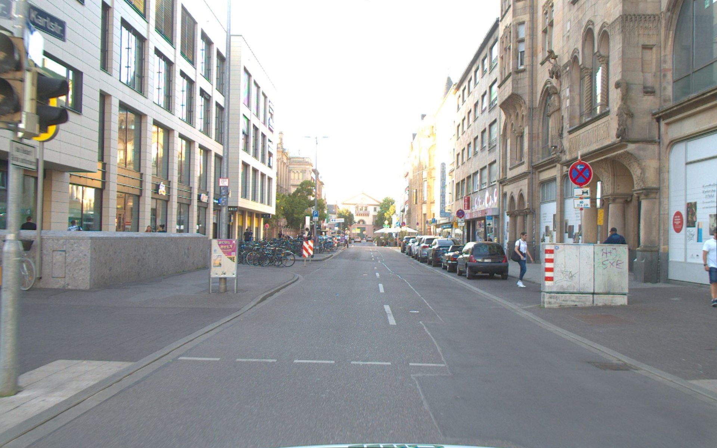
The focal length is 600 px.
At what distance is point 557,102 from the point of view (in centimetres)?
2977

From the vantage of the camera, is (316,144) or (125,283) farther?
(316,144)

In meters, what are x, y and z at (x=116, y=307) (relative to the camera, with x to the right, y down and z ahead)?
(-5.37, 1.79, 13.05)

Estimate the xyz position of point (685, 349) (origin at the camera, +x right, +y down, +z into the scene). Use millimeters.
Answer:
(4822, 1851, 9047)

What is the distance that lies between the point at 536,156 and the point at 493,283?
1344 centimetres

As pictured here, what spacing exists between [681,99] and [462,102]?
141 feet

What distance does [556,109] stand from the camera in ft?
97.7

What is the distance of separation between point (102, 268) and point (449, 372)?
35.8ft

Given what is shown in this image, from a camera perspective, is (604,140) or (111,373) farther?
(604,140)

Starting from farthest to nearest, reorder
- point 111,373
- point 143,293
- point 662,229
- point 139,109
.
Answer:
point 139,109, point 662,229, point 143,293, point 111,373

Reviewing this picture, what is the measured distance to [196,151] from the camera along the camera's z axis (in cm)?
4668

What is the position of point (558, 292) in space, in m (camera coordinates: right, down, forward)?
(4.52, 1.59, 14.01)

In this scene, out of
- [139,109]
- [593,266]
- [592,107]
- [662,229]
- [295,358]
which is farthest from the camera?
[139,109]

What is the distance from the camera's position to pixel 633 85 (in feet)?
64.7

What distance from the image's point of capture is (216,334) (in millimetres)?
9840

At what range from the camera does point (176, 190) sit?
4190 centimetres

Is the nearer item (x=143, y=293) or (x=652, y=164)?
(x=143, y=293)

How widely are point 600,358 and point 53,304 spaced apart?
36.4 feet

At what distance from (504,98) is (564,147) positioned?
1214 cm

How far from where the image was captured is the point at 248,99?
61703 mm

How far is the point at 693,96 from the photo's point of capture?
18124 millimetres

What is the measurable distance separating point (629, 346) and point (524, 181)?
26152 millimetres

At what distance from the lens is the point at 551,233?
31.9 m
